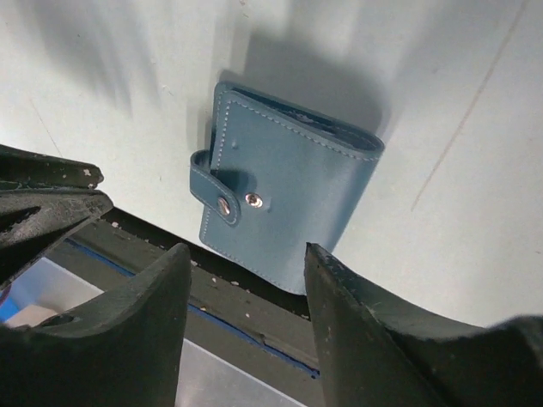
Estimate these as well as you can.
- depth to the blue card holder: 16.6 cm
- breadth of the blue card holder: 8.5 cm
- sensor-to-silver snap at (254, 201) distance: 18.4 cm
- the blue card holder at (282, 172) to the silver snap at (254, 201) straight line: 2.5 cm
